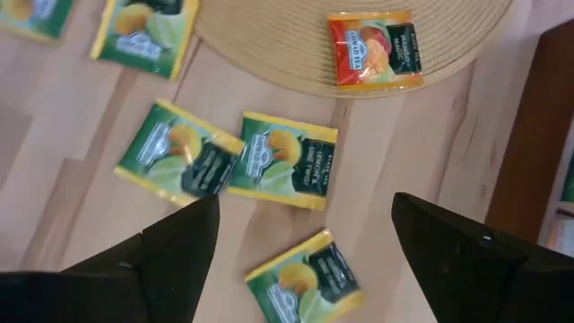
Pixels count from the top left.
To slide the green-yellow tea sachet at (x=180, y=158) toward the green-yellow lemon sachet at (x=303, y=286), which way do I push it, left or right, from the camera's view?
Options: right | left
right
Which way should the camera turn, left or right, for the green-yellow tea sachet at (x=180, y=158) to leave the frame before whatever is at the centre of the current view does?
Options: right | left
right
